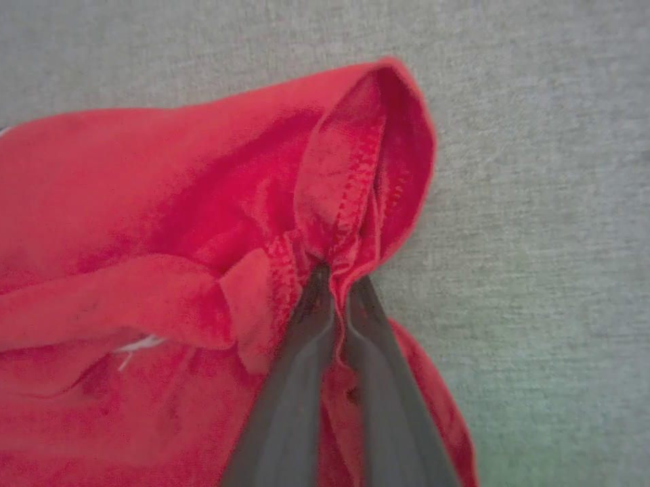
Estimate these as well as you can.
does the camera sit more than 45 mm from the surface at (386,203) Yes.
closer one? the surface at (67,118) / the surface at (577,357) The surface at (577,357).
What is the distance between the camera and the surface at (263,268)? ~93 mm.
